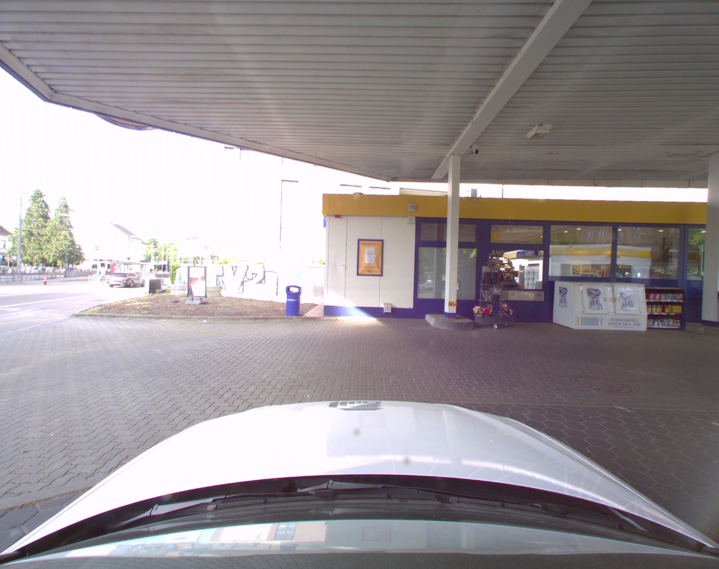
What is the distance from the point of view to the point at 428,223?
9362 mm

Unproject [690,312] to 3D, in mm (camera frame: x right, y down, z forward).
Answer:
(9356, 782, 9377)

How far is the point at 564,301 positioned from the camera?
885 centimetres

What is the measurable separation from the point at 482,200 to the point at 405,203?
2.15 meters

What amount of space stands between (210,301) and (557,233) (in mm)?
14340

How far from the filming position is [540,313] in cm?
940

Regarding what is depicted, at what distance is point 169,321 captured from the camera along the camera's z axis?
9672 millimetres

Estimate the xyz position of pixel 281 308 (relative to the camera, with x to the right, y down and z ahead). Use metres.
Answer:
(-2.89, 0.88, 11.77)

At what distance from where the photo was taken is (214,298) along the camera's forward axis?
16.2m

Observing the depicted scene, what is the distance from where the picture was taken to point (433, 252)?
9.42 m

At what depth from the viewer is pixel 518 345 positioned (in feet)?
21.8

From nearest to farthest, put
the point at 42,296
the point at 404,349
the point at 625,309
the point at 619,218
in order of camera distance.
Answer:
the point at 404,349, the point at 625,309, the point at 619,218, the point at 42,296

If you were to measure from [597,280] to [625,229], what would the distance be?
2.39 metres

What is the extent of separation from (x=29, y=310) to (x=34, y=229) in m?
70.0

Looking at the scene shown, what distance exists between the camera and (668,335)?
790cm

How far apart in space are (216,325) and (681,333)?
39.2ft

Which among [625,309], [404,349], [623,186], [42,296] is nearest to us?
[404,349]

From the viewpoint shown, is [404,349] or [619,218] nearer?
[404,349]

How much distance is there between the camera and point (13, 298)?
16.8 m

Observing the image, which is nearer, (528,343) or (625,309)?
(528,343)

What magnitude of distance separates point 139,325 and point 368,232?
280 inches

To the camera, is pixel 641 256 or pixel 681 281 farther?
pixel 641 256

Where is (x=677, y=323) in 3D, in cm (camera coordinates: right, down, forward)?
(852, 103, 888)
